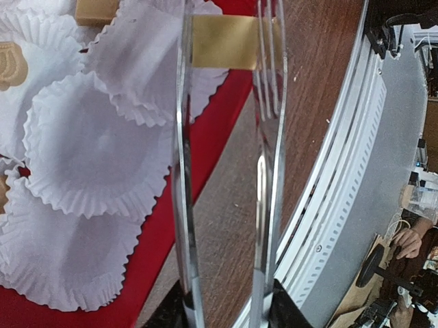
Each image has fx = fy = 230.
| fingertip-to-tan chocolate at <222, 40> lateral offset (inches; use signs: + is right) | -0.1 |
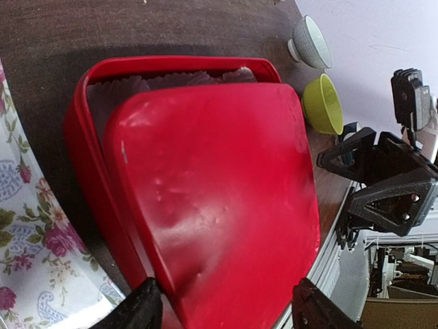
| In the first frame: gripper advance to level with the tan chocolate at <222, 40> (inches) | 0.9 |
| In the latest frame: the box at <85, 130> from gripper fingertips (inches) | 3.7 |
